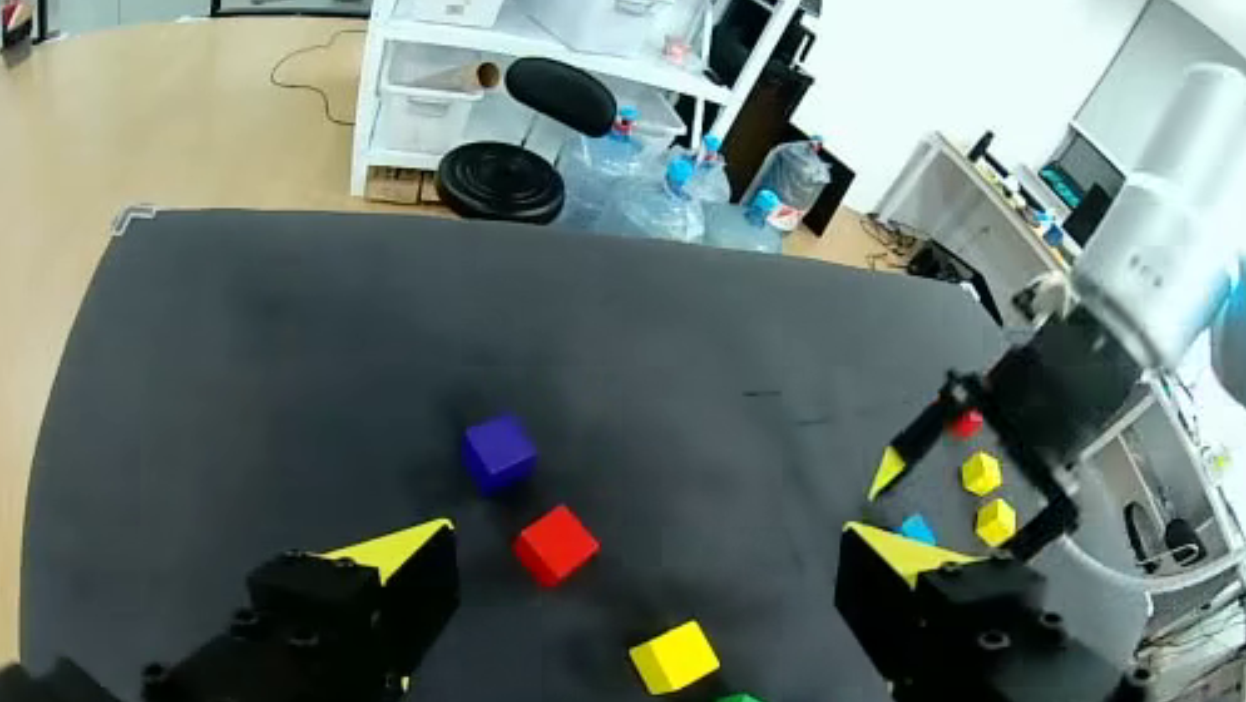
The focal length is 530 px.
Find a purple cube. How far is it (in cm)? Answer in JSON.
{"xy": [502, 457], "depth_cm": 26.8}
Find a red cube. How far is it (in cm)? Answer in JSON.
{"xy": [557, 545], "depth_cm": 24.8}
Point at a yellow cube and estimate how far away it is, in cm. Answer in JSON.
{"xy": [675, 658], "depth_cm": 22.8}
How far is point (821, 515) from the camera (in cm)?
36.5
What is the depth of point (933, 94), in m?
2.192
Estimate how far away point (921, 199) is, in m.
2.751
